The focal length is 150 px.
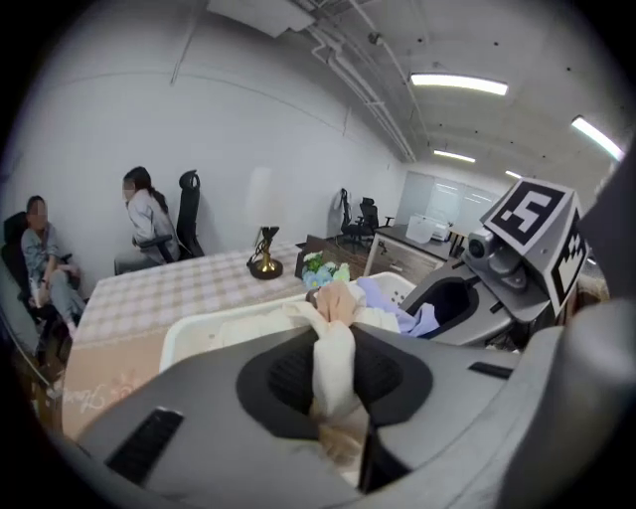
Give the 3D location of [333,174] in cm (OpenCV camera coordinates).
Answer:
(8.0, -129.6, 244.4)

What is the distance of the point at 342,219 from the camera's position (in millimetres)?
3079

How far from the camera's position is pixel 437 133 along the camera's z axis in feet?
10.60

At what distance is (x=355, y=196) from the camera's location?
3154 mm

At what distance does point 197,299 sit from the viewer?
0.36 meters

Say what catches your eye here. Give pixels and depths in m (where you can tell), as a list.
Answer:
- basket [199, 333]: 0.118 m
- cream garment [334, 370]

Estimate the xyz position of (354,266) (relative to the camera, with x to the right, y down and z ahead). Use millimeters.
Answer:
(390, 274, 2256)

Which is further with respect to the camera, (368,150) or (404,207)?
(404,207)

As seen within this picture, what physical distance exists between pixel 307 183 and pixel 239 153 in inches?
40.69

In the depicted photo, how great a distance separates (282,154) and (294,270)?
5.625 ft

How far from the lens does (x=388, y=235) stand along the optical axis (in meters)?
1.43

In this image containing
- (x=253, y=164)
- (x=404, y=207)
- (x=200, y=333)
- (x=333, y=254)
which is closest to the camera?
(x=200, y=333)

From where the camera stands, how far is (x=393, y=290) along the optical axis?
27.7 centimetres

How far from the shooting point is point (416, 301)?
0.472ft

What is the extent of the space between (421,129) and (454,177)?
6.399ft

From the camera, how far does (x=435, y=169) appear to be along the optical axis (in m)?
4.21

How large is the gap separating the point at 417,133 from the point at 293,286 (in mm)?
5577
